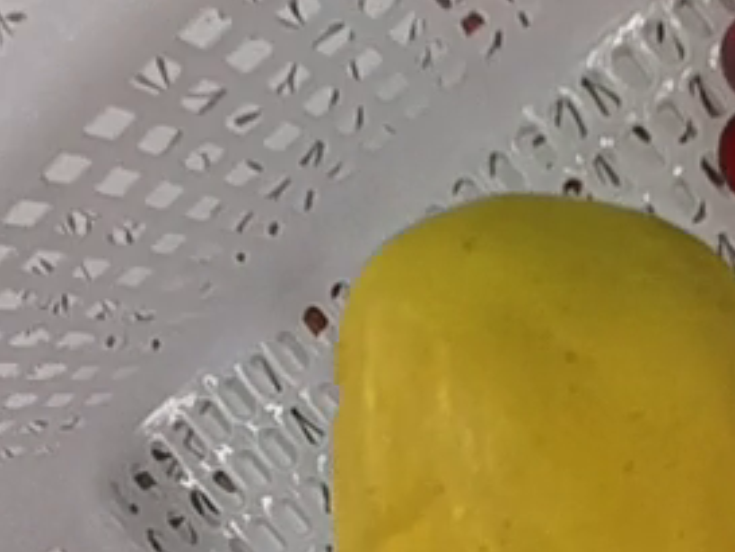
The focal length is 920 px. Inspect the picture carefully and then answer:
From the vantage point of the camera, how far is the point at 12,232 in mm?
140

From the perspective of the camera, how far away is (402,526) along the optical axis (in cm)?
6.8

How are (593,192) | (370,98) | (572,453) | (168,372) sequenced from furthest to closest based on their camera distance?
(168,372), (593,192), (370,98), (572,453)

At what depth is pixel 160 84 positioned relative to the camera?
134mm

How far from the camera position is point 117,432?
0.233 meters

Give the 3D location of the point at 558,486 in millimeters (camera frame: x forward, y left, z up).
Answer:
(63, -13, -15)

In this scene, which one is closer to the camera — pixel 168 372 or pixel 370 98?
pixel 370 98

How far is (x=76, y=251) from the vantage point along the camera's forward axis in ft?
0.520

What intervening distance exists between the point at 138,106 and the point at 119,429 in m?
0.121

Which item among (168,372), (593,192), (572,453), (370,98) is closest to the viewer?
(572,453)

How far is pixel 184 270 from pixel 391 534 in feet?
0.432

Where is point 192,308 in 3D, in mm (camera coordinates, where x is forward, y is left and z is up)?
(208, 40, -7)

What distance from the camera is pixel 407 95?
0.610 ft

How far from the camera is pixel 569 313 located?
6.6 centimetres

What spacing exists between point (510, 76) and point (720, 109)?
1.92 inches

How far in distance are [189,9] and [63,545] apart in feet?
0.512

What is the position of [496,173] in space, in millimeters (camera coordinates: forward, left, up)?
(208, -30, 23)

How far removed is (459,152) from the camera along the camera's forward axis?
0.208 m

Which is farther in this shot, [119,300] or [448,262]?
[119,300]

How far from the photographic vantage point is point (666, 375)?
2.56 inches

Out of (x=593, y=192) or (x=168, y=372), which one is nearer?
(x=593, y=192)

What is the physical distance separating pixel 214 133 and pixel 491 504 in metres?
0.106
